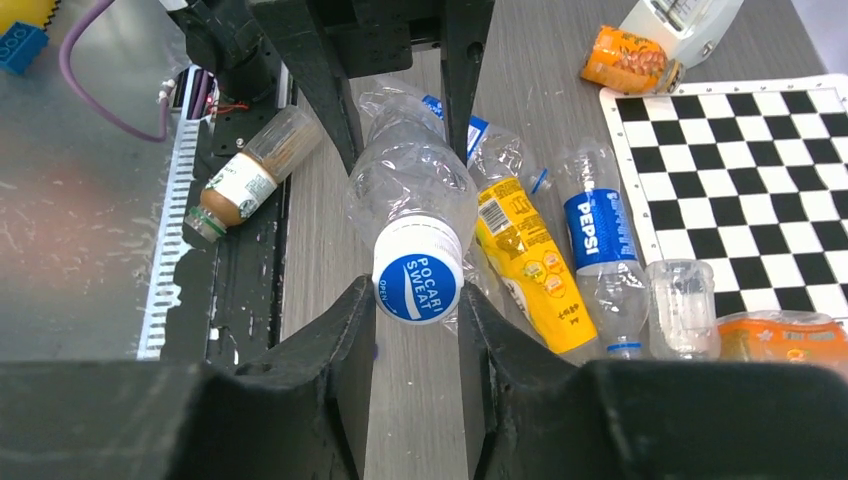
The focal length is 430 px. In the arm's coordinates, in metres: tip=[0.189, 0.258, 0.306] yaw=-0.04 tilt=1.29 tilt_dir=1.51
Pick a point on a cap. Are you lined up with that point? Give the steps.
Cap: at (419, 280)
Spot straight below the gripper: (417, 290)
Error right in the image ≈ 0.000 m
Error up in the image ≈ -0.001 m
Image right, in the arm's axes = (cos(yaw), sin(yaw)) = (cos(-0.04), sin(-0.04)) = (0.999, -0.040)
Image up, in the arm's axes = (-sin(yaw), cos(yaw)) = (0.040, 0.999)
Move = error right × image right + error up × image up = 0.000 × (0.999, -0.040) + (-0.001) × (0.040, 0.999) = (0.000, -0.001) m
Target = tip + move = (0.189, 0.258) + (0.000, -0.001) = (0.189, 0.257) m
Length of the move = √(0.000² + (-0.001)²) = 0.001 m
Lined up (within 0.02 m)? 0.001 < 0.02, so yes
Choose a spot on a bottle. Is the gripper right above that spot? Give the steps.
Bottle: at (242, 185)
Spot straight below the gripper: (417, 290)
Error right in the image ≈ -0.172 m
Error up in the image ≈ 0.181 m
Image right, in the arm's axes = (cos(yaw), sin(yaw)) = (cos(-0.04), sin(-0.04)) = (0.999, -0.040)
Image up, in the arm's axes = (-sin(yaw), cos(yaw)) = (0.040, 0.999)
Move = error right × image right + error up × image up = -0.172 × (0.999, -0.040) + 0.181 × (0.040, 0.999) = (-0.165, 0.188) m
Target = tip + move = (0.189, 0.258) + (-0.165, 0.188) = (0.024, 0.446) m
Length of the move = √((-0.165)² + 0.188²) = 0.250 m
Lined up (within 0.02 m)? 0.250 ≥ 0.02, so no
